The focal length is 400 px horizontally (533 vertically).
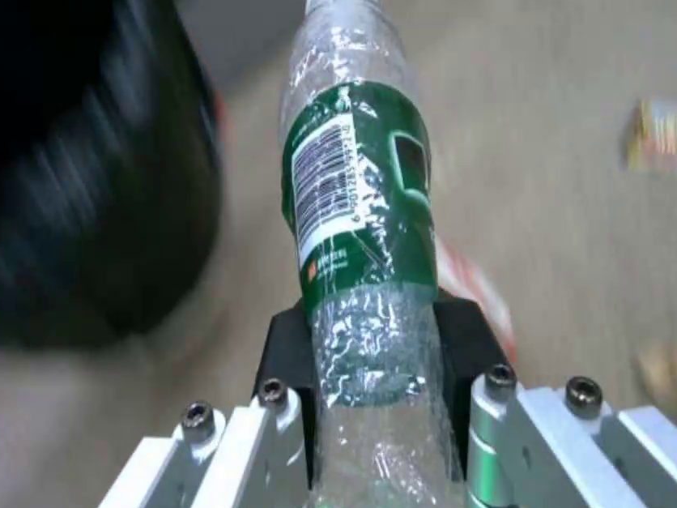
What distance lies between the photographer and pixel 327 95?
0.125 metres

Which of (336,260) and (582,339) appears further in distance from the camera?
(582,339)

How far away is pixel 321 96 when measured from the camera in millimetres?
126

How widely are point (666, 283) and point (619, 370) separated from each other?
9.1 cm

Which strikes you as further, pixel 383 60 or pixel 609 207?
pixel 609 207

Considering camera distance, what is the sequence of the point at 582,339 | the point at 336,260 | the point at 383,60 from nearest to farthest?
1. the point at 336,260
2. the point at 383,60
3. the point at 582,339

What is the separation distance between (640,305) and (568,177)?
0.145 meters

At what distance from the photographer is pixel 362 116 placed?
0.119 m

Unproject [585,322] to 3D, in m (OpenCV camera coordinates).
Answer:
(0.253, 0.053, 0.404)

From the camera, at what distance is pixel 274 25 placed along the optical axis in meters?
0.813

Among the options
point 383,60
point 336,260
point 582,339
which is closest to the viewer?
point 336,260

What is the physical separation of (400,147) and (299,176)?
31 mm

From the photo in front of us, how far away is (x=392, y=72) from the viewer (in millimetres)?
131

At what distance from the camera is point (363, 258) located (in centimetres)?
10.6

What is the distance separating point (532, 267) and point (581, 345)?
8.5 cm

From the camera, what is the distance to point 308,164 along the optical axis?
0.396ft

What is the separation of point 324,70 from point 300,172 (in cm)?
2.8

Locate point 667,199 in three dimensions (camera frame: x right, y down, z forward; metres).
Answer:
(0.357, -0.044, 0.429)

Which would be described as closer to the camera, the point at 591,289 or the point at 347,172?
the point at 347,172

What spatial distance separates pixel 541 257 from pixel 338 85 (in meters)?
0.407

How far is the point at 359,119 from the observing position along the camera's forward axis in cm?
11.8

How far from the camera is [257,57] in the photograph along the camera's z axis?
818 mm

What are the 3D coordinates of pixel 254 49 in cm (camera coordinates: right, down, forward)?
(-16.9, -30.9, 81.2)
